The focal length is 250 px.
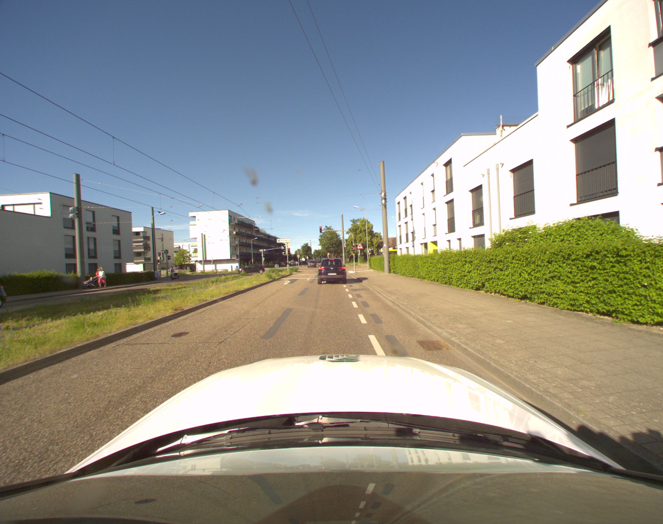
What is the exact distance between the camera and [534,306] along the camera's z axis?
6193mm

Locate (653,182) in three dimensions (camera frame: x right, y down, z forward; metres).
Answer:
(8.74, -2.13, 6.83)

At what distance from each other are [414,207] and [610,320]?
22.0 meters

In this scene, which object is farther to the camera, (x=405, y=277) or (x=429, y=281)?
(x=405, y=277)

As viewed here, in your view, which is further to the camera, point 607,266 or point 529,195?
point 529,195

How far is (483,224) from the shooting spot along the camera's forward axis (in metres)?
14.4

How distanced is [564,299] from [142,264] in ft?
285

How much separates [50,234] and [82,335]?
94.4 feet

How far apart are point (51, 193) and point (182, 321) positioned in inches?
1165

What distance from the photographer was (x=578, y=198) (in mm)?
9024

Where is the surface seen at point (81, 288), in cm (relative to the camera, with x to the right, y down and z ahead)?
(-2172, 238, 2114)

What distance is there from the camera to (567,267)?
18.5 ft

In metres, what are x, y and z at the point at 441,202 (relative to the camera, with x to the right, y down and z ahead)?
(8.26, -4.48, 19.42)

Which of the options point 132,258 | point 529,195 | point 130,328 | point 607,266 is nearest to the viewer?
point 607,266

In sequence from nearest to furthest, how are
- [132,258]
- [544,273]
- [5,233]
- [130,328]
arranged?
1. [130,328]
2. [544,273]
3. [5,233]
4. [132,258]

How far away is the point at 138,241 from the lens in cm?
6876

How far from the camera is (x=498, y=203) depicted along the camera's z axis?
13038 mm

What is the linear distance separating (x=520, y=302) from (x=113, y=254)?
39.4 m

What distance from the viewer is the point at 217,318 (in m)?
6.72

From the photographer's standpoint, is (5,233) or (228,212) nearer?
(5,233)

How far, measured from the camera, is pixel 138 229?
226 feet

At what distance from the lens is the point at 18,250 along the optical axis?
2062cm

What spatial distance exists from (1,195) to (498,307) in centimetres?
4019
